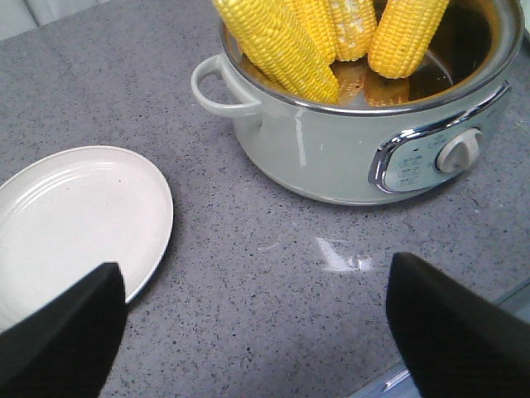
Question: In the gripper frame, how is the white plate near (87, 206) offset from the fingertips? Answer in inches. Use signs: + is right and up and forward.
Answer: [-6.4, -4.1, 10.9]

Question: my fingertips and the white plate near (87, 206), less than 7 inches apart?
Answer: Nope

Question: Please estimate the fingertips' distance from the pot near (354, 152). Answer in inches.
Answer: 7.9

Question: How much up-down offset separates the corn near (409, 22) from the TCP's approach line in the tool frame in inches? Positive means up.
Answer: 2.7

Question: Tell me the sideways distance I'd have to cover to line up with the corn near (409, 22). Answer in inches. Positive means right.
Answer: 5.4

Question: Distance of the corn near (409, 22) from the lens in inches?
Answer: 13.9

